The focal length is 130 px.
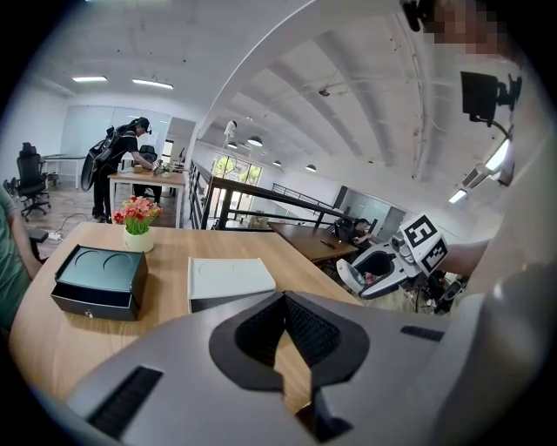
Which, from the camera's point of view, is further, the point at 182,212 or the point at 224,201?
the point at 182,212

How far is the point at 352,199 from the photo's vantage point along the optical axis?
5.66 metres

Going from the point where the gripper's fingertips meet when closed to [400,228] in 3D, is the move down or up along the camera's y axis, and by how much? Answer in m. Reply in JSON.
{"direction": "up", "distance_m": 0.046}

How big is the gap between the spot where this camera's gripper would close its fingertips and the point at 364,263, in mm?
242

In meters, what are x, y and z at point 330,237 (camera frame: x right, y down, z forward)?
(0.625, 0.155, 1.581)

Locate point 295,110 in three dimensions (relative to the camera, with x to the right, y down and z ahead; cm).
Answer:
(46.0, -353.0, 325.0)

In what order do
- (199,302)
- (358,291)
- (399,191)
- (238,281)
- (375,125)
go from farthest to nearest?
1. (399,191)
2. (375,125)
3. (238,281)
4. (199,302)
5. (358,291)

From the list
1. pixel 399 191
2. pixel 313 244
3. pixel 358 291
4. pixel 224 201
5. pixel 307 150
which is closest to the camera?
pixel 358 291

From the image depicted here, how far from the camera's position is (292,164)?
21.494 feet

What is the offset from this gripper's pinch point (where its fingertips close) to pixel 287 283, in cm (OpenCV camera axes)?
(2.2, 19.1, 40.9)

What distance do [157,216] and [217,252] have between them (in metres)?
2.31

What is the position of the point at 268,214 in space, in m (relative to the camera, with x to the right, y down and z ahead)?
(-0.126, -0.109, 1.377)

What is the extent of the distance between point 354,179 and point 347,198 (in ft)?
3.25

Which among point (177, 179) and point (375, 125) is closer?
point (177, 179)

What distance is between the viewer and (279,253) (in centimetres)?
74.2

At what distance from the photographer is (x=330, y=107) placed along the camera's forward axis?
9.050 feet

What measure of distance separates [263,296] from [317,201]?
6.65 meters

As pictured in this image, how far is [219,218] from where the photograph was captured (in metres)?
1.05

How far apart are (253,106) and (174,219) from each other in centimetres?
426.0

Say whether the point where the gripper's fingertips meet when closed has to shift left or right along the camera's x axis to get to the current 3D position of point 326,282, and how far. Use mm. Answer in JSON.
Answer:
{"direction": "right", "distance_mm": 225}

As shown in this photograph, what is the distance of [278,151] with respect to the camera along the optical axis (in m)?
6.36

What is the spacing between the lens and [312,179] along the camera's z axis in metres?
6.33

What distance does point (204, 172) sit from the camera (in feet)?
3.91

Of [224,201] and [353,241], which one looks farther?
[353,241]

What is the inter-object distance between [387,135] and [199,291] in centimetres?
483.9

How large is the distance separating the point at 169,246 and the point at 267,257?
0.45m

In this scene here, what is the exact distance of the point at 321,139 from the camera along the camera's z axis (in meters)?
4.62
